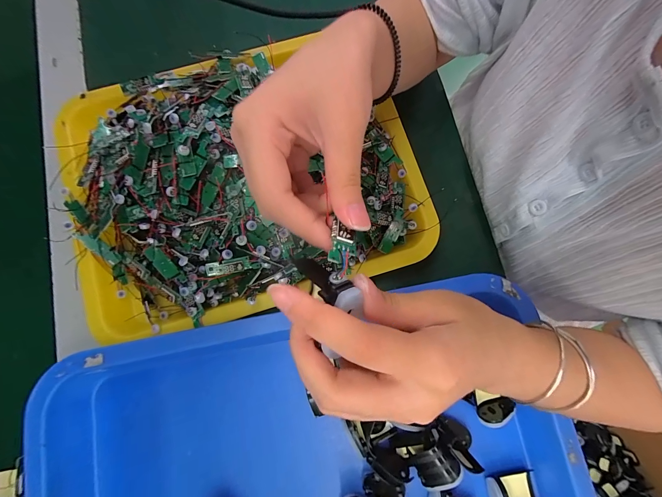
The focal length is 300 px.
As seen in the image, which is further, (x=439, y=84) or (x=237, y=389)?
(x=439, y=84)

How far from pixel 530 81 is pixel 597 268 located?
139 mm

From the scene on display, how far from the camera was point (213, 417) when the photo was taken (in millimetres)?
289

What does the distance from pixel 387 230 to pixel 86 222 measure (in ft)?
0.89

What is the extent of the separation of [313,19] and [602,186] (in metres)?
0.30

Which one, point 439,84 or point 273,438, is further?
point 439,84

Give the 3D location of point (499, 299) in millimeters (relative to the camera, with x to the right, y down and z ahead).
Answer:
(149, 44, 264)

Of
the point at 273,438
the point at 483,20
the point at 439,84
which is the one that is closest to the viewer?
the point at 483,20

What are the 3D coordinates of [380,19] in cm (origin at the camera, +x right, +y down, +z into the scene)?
(3.2, -15.0, 19.6)

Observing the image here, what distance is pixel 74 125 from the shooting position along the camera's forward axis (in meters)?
0.30

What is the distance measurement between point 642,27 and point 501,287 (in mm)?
186

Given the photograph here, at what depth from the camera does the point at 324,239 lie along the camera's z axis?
5.54 inches

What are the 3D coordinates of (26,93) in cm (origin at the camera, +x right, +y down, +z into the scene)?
(-63.0, -32.1, 62.0)

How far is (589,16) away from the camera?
0.17m

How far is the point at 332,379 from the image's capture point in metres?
0.13

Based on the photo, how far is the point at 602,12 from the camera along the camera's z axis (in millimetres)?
163

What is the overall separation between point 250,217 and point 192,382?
0.18 m

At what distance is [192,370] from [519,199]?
32.5 cm

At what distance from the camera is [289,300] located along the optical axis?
116 millimetres

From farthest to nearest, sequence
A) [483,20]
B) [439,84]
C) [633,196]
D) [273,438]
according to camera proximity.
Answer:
[439,84]
[273,438]
[483,20]
[633,196]

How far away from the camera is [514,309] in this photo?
0.26m

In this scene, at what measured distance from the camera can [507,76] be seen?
213 mm

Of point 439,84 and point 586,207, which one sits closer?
point 586,207
